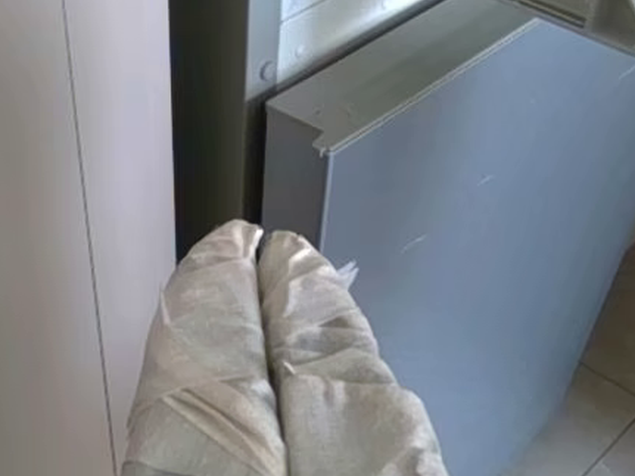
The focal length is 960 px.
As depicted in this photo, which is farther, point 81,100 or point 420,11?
point 420,11

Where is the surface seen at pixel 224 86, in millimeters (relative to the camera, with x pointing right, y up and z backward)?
(-56, 87, -568)

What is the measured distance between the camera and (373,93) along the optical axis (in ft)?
1.938

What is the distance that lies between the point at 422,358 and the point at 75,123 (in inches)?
16.68

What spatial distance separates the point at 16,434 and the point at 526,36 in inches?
16.36

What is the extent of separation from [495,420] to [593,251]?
0.216 m

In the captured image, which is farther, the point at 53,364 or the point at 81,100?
the point at 53,364

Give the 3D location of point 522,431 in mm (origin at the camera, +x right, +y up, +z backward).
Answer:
(251, -245, -1270)

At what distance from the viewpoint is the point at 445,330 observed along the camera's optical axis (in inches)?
33.14

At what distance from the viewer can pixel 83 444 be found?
0.652 m

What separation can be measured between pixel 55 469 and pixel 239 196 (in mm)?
227

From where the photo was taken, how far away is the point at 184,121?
0.593 meters

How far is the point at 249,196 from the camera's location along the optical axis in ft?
2.009

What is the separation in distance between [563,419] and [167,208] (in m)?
0.989

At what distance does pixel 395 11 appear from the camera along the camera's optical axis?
2.133ft

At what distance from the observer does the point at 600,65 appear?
0.808 meters

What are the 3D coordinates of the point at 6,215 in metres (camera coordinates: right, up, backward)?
(-0.162, 0.012, -0.488)

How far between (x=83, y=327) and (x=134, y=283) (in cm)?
4.4

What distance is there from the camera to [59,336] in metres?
0.572

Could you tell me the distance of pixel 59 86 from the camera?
475 millimetres
